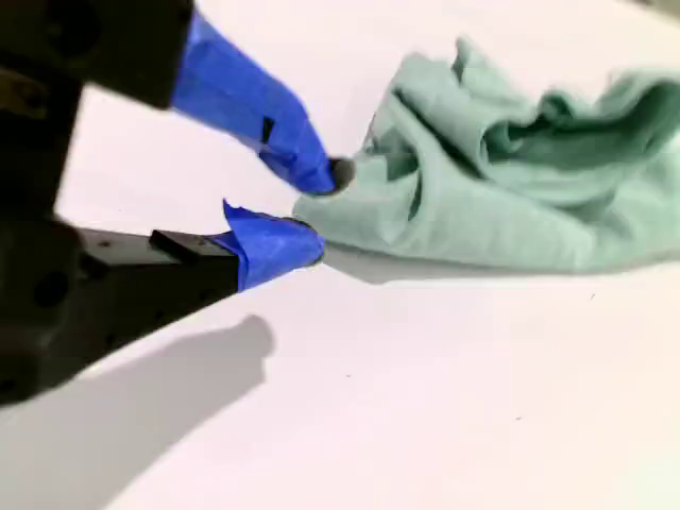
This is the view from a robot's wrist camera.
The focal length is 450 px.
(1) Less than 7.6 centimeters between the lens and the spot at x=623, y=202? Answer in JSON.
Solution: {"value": false}
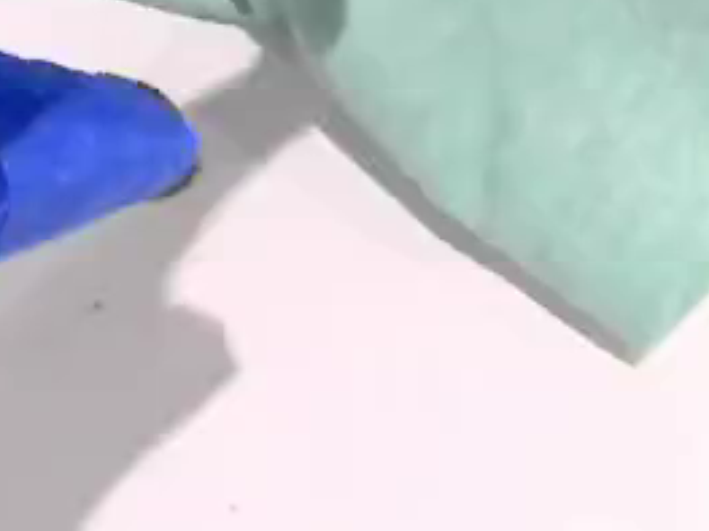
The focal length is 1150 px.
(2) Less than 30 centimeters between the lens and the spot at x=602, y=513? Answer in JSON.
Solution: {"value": true}
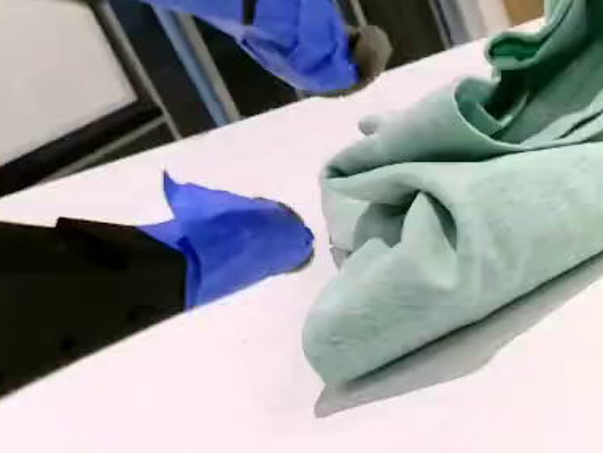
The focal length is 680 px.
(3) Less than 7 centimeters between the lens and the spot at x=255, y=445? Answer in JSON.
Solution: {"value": false}
